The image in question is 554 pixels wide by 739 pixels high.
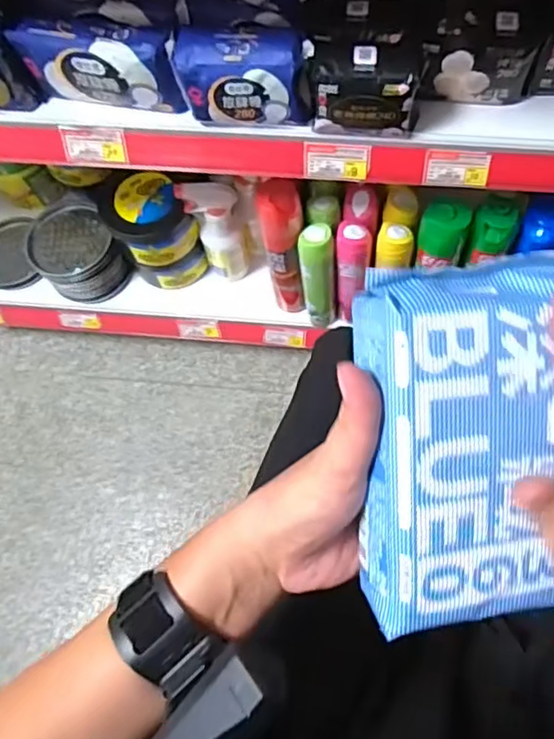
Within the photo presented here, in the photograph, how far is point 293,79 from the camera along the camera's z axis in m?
0.594

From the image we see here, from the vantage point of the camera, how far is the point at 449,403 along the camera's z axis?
0.241 metres

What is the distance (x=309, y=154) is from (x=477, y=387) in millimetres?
486

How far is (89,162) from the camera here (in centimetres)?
71.6

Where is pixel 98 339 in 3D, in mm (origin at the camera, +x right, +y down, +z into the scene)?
(-334, -57, 1169)

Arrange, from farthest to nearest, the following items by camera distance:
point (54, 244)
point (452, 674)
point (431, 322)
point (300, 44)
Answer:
point (54, 244) > point (300, 44) > point (452, 674) > point (431, 322)

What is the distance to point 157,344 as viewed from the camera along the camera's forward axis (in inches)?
45.14

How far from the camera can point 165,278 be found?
1025 millimetres

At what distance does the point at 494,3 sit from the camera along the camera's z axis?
0.576 m

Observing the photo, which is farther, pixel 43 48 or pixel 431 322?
pixel 43 48

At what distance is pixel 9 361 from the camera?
1.161m

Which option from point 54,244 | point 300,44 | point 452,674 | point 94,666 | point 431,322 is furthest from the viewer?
point 54,244

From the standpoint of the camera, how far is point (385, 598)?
26.7 centimetres

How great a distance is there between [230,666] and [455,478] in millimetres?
129

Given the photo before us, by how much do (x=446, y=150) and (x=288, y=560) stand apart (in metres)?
0.509

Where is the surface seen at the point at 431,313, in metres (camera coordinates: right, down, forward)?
(0.062, -0.023, 0.234)

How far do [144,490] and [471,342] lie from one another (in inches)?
34.25

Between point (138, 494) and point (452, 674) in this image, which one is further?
point (138, 494)

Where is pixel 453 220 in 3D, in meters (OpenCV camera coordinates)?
(0.228, -0.191, 0.751)

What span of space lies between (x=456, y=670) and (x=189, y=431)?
69.7 cm

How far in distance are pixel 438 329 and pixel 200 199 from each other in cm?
70.8

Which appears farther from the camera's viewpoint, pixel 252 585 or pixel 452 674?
pixel 452 674

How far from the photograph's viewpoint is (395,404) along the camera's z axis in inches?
9.46
